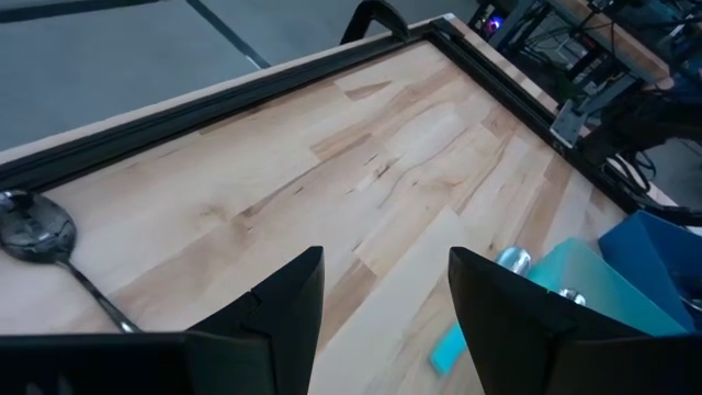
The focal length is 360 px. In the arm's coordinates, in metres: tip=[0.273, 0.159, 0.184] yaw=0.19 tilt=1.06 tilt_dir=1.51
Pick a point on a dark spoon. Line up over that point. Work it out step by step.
Dark spoon: pixel (40, 233)
Spot straight below the gripper: (260, 382)
Error right in the image: about -0.157 m
Error up in the image: about 0.070 m
Image right, in the arm's axes = (cos(yaw), sin(yaw)) = (cos(0.19), sin(0.19)) = (0.982, 0.189)
Image up, in the arm's axes = (-sin(yaw), cos(yaw)) = (-0.189, 0.982)
Move = error right * image right + error up * image up = -0.157 * (0.982, 0.189) + 0.070 * (-0.189, 0.982) = (-0.167, 0.039) m
Goal = tip + move = (0.273, 0.159) + (-0.167, 0.039) = (0.106, 0.198) m
Length of the move = sqrt((-0.167)^2 + 0.039^2) = 0.171 m
Lined up before the move (within 0.02 m)? 0.171 >= 0.02, so no
